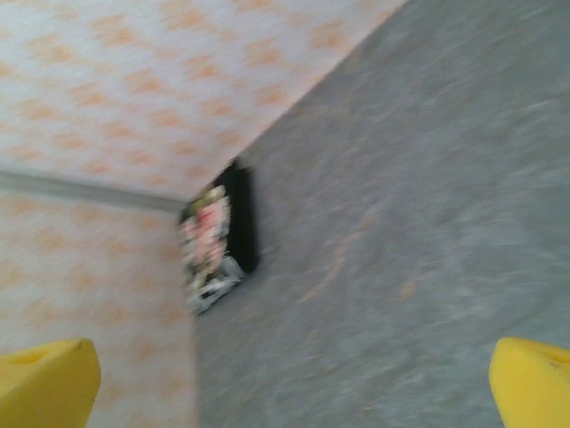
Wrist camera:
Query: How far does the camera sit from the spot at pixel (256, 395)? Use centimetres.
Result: 62
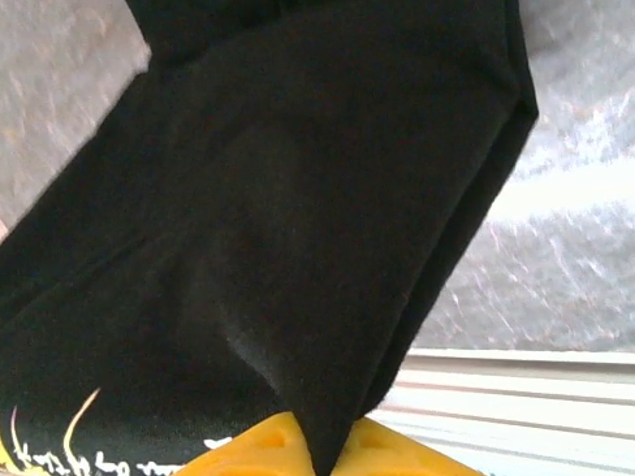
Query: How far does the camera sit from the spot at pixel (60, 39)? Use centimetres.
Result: 39
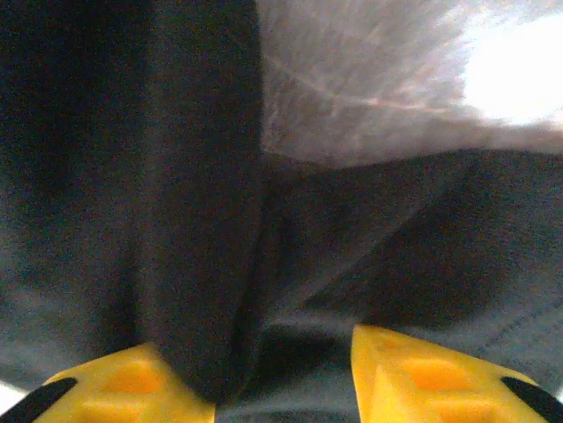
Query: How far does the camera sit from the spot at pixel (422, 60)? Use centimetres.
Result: 6
